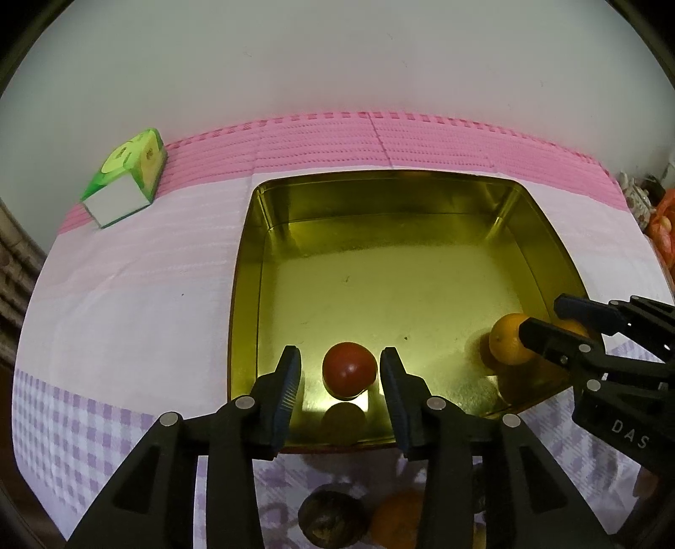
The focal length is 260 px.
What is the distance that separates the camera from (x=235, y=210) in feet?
0.77

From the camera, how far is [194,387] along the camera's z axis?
0.15 meters

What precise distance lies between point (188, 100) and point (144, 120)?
9.5cm

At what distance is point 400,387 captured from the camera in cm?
8.8

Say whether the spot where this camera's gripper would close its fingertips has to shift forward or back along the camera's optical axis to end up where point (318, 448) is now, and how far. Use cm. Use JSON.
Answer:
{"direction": "back", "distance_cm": 3.7}

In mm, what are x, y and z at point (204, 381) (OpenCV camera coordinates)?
(-92, 66, 152)

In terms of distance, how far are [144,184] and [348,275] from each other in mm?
274

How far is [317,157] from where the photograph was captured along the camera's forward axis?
0.914 feet

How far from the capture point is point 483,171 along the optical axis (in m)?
0.27

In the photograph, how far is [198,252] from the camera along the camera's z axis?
0.21 meters

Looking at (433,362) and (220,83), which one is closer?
(433,362)

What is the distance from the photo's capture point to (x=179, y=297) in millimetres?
186

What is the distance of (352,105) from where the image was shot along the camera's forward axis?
0.34 m

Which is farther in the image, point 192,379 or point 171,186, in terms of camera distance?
point 171,186

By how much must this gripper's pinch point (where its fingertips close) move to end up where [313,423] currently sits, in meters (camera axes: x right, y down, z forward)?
(-0.015, 0.048, 0.010)

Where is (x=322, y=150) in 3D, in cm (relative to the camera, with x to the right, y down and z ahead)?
(-1.9, -16.3, 28.6)

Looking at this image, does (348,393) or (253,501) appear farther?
(348,393)

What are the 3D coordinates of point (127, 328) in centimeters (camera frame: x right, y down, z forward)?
(-18.5, 3.8, 17.0)

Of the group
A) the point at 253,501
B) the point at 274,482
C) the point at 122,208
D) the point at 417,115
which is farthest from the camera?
the point at 417,115

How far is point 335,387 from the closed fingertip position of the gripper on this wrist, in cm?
2.0

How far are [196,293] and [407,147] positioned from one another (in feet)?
0.96

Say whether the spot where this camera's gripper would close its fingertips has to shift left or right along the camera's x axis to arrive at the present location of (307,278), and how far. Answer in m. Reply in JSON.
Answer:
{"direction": "left", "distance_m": 0.023}

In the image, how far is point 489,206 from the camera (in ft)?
0.70

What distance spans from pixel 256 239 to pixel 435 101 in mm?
371

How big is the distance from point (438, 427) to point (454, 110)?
0.46 m

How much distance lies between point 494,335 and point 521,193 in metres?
0.14

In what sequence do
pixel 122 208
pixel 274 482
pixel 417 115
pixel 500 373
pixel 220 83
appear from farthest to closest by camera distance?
1. pixel 417 115
2. pixel 220 83
3. pixel 122 208
4. pixel 500 373
5. pixel 274 482
